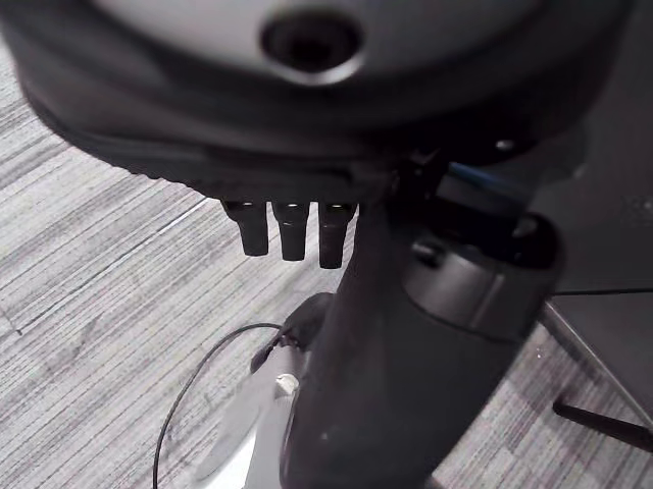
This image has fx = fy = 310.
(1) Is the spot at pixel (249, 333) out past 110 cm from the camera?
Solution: No
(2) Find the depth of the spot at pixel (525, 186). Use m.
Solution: 0.058
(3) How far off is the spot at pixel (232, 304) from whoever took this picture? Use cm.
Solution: 55.7
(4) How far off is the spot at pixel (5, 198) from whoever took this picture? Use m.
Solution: 0.534
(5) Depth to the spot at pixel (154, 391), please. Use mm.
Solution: 512
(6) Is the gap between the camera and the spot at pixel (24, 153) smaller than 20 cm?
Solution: No
